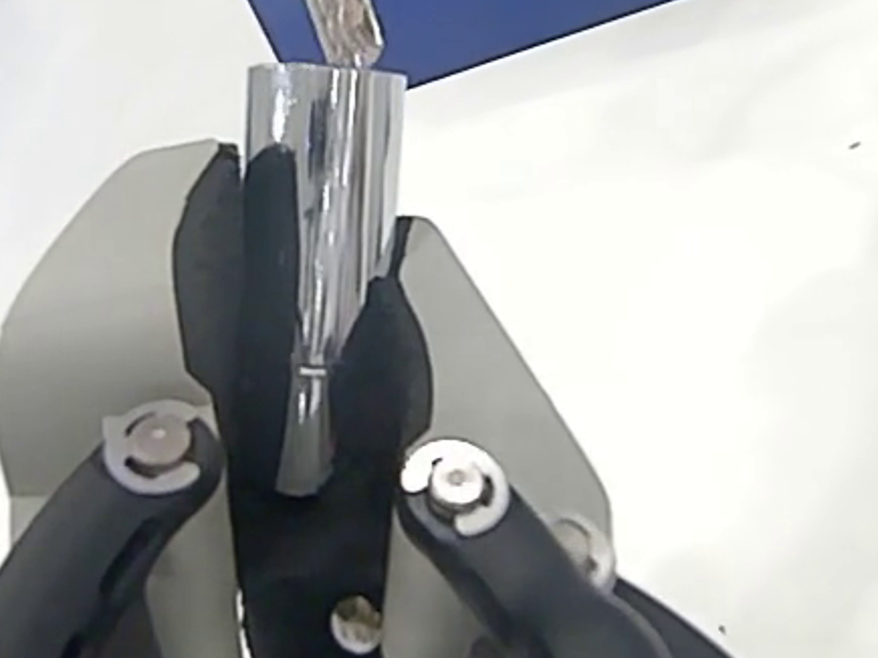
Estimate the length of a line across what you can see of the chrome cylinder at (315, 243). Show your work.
Real span: about 5.1 cm
Endpoints: (299, 494), (328, 65)
Apparent span = sqrt((328 - 299)^2 + (494 - 65)^2) = 430 px
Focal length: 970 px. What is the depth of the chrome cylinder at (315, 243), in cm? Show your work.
Depth = focal length * real span / apparent span = 970 * 5.1 / 430 = 11.5 cm
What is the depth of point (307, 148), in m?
0.118
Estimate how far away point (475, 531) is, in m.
0.086
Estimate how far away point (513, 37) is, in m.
0.728
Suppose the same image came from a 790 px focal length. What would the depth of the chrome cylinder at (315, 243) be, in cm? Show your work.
Depth = focal length * real span / apparent span = 790 * 5.1 / 430 = 9.4 cm
